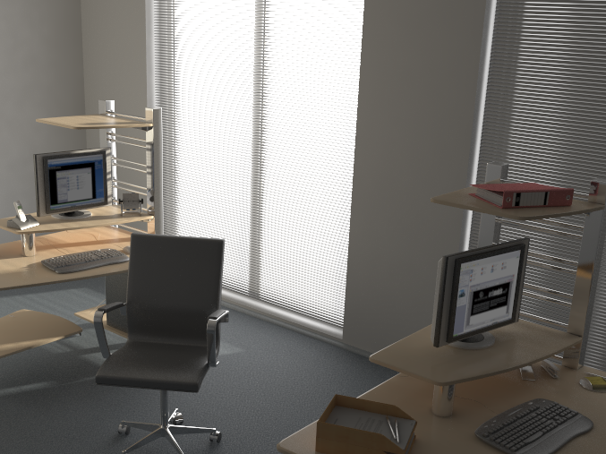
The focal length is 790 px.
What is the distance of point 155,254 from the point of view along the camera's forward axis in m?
4.07

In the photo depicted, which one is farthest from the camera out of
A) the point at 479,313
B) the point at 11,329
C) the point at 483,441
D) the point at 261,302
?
the point at 261,302

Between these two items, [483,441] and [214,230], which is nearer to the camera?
[483,441]

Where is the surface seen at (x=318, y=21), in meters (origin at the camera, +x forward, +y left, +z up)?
(5.31, -0.10, 1.34)

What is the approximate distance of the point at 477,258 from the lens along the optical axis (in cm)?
311

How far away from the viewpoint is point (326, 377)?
493cm

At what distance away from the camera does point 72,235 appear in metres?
5.12

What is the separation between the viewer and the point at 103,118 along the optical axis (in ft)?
16.6

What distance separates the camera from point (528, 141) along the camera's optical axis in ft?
14.4

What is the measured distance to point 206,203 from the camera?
6295mm

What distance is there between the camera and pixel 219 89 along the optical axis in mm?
5983

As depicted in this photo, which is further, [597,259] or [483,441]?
[597,259]

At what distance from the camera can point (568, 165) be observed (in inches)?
168

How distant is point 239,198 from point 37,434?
7.82ft

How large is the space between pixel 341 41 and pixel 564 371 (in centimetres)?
258

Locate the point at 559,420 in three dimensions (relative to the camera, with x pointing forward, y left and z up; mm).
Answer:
(2947, -964, -725)

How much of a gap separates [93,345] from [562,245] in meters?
3.03

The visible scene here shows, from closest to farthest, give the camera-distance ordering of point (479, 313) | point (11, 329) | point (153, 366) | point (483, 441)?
1. point (483, 441)
2. point (479, 313)
3. point (153, 366)
4. point (11, 329)

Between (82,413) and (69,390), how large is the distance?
0.30 meters

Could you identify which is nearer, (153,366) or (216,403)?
(153,366)

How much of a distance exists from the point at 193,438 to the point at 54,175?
5.92 ft

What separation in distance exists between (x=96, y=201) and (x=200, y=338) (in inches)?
55.7

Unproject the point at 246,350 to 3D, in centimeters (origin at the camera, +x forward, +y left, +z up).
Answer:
(528, 38, -83)
